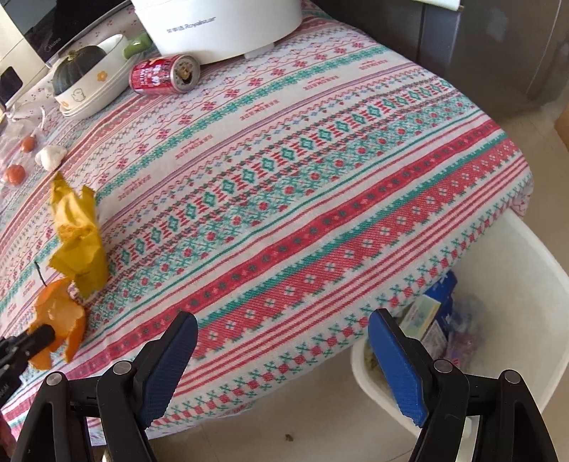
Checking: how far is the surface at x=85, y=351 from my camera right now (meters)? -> 0.175 meters.
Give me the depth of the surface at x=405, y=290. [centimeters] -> 15.2 centimeters.
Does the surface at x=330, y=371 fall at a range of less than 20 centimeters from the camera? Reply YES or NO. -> NO.
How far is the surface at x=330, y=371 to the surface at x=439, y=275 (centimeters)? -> 33.5 centimeters.
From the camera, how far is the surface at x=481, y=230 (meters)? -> 0.160 meters.
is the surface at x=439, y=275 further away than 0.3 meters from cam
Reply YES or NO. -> NO.
